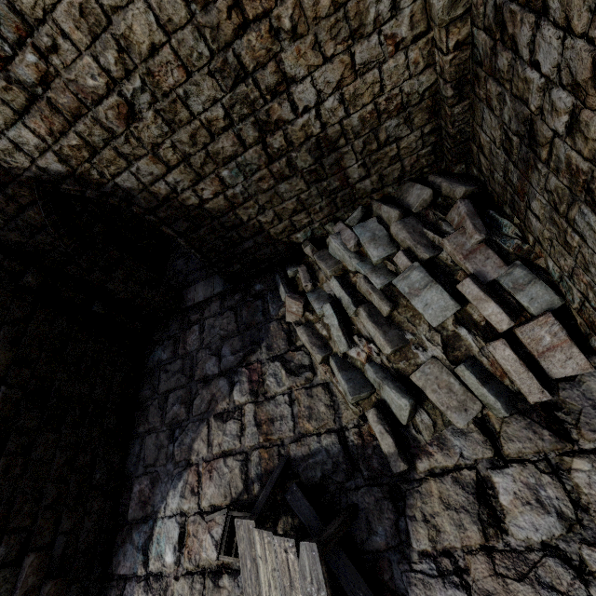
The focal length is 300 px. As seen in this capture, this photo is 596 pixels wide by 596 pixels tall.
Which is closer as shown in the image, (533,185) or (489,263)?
(533,185)

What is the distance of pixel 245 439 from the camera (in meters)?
5.75

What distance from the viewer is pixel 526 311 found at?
412 centimetres

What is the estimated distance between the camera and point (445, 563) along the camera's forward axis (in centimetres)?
361

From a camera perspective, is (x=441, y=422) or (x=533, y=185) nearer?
(x=533, y=185)

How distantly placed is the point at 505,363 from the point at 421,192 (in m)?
3.08

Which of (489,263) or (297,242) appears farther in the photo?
(297,242)

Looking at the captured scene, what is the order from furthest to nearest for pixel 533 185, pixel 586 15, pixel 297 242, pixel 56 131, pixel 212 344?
pixel 212 344
pixel 297 242
pixel 56 131
pixel 533 185
pixel 586 15

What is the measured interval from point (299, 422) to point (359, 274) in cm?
287

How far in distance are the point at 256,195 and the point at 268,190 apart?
0.85 feet

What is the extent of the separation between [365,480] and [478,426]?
5.87 feet

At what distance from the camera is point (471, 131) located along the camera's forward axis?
479 centimetres

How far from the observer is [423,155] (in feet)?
18.0

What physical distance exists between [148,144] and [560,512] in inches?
292

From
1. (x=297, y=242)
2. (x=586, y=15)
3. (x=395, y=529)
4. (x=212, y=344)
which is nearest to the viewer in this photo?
(x=586, y=15)

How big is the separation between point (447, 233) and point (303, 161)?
2.75 meters

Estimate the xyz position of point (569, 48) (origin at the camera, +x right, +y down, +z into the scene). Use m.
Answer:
(2.22, -2.03, 2.43)

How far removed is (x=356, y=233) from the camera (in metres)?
5.49

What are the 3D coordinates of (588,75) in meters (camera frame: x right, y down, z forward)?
(2.29, -1.76, 2.36)

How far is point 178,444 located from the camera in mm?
6461

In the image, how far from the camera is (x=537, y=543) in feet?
11.0

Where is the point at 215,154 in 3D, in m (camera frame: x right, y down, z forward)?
(-1.40, -2.44, 5.05)

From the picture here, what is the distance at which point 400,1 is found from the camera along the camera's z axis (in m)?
3.72
